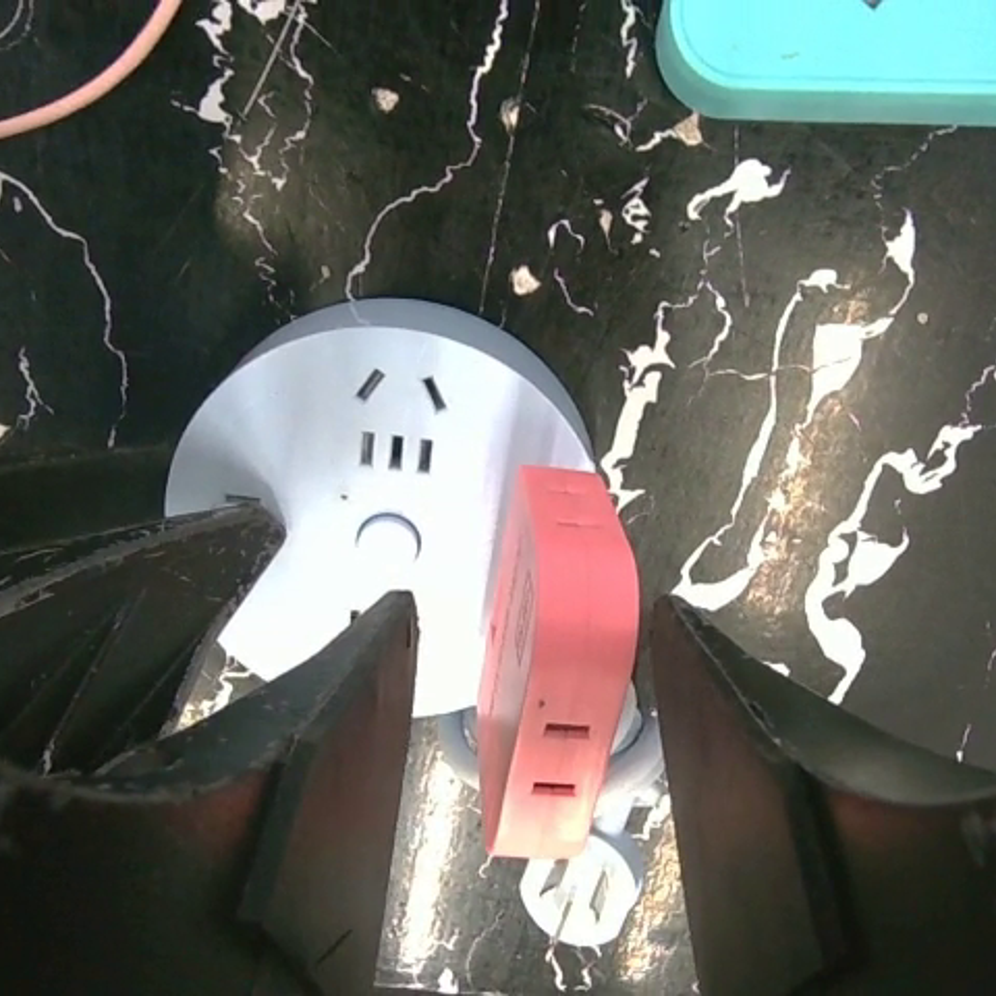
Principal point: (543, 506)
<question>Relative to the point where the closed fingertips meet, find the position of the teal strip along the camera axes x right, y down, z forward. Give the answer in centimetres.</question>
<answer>7.0, -10.0, -0.7</answer>
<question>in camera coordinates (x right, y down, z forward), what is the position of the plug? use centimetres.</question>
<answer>0.2, 2.1, 12.4</answer>
